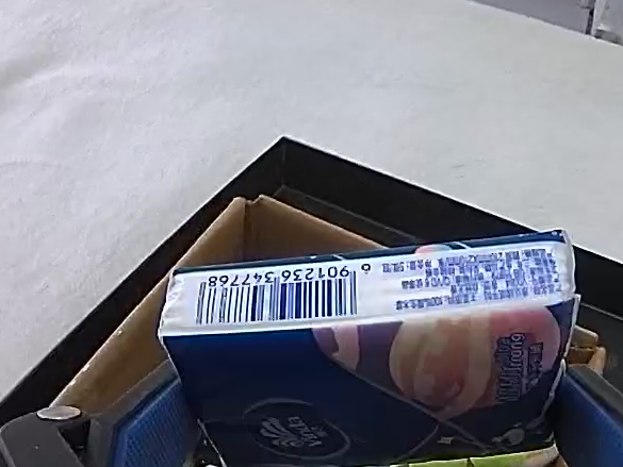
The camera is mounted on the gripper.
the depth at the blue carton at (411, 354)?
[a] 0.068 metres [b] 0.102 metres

[b] 0.102 metres

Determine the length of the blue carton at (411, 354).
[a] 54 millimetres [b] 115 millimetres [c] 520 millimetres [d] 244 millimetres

[a] 54 millimetres

